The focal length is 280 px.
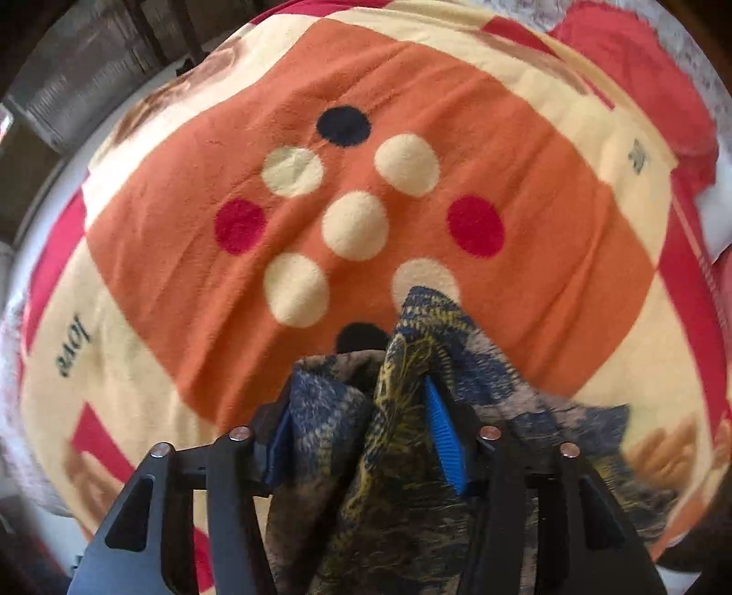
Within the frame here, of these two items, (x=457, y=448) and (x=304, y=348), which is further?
(x=304, y=348)

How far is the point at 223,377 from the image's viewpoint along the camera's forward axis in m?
0.12

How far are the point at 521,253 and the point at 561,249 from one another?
0.03 m

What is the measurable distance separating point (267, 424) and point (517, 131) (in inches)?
7.42

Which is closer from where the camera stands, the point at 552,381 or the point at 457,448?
the point at 457,448

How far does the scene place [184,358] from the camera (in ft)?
0.38

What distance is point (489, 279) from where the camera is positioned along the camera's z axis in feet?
0.41

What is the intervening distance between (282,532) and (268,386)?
66mm

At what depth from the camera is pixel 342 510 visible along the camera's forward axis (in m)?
0.08

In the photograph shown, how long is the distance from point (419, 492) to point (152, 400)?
0.14 m

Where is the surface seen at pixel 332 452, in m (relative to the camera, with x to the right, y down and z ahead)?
(-0.011, 0.045, 0.077)

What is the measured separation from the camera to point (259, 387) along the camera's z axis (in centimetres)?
11.8

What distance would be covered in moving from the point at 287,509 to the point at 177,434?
81 mm

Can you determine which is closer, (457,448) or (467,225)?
(457,448)

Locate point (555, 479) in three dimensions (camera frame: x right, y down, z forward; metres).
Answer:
(0.051, 0.047, 0.053)

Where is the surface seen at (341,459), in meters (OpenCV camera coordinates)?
(-0.008, 0.048, 0.079)

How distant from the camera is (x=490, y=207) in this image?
12.6 cm

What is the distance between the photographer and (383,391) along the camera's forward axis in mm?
94

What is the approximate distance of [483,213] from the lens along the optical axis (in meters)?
0.13

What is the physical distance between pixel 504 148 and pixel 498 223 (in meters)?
0.05

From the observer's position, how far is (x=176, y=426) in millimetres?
112
